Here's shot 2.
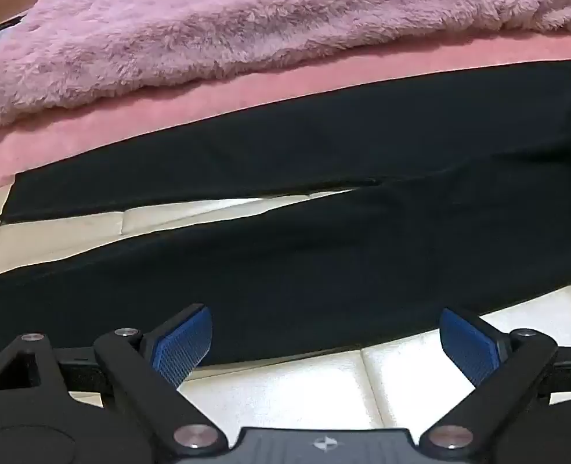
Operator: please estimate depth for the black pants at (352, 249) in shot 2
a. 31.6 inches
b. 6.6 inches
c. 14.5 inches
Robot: c. 14.5 inches
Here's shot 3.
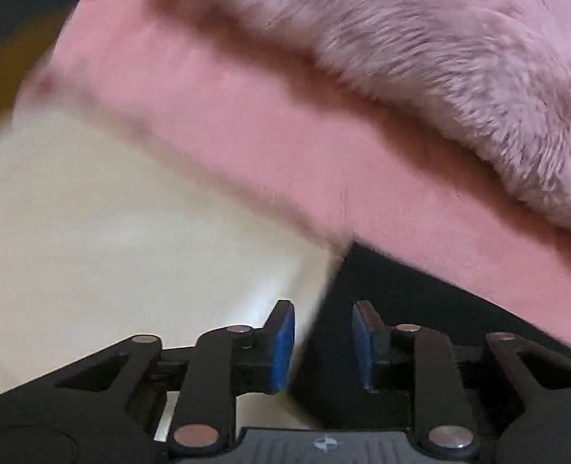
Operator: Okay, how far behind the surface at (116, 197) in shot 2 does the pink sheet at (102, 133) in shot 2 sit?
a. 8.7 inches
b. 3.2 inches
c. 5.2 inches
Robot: b. 3.2 inches
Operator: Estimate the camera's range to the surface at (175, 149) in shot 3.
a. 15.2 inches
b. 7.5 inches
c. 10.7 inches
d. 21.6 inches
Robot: c. 10.7 inches
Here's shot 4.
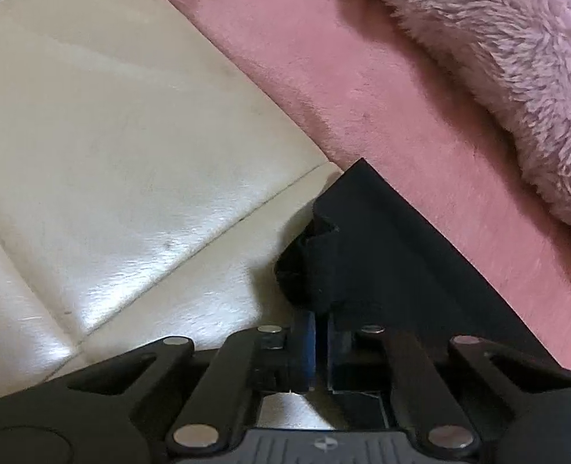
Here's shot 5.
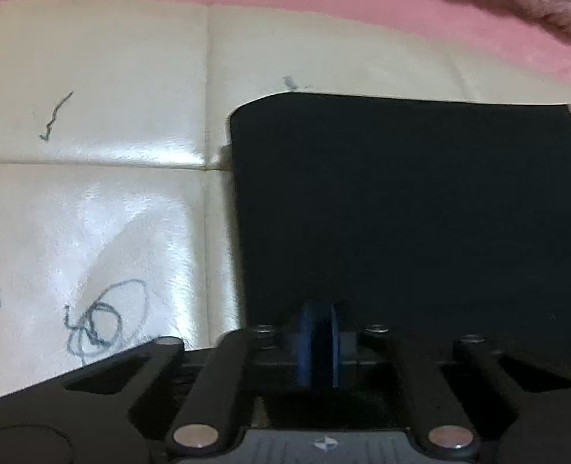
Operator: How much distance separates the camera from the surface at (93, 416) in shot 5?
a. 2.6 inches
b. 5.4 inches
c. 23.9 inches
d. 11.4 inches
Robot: a. 2.6 inches
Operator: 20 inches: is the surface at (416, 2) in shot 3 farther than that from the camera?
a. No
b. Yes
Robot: a. No
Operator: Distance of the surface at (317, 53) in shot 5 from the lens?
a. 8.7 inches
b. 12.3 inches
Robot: b. 12.3 inches
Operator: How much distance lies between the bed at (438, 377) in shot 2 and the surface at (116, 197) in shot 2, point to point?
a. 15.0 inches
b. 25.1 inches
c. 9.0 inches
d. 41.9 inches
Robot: a. 15.0 inches
